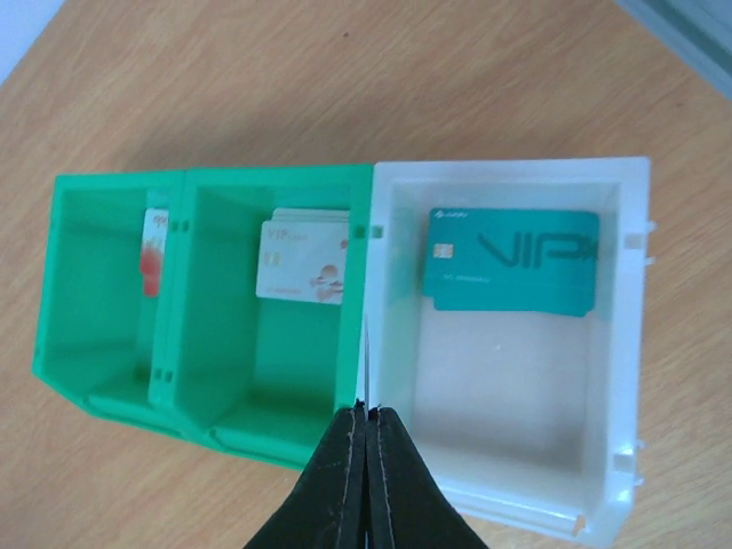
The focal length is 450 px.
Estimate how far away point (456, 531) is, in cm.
5.1
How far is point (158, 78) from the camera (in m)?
0.392
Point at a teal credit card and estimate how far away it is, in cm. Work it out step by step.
Position in the image: (494, 260)
Endpoints: (427, 257), (596, 264)
Size in the image = sqrt((596 - 427)^2 + (264 - 257)^2) = 169 px
Physical size ≈ 9.0 cm
Depth = focal length * physical size / size in the image = 450 * 9.0 / 169 = 24.0 cm
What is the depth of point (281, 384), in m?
0.318
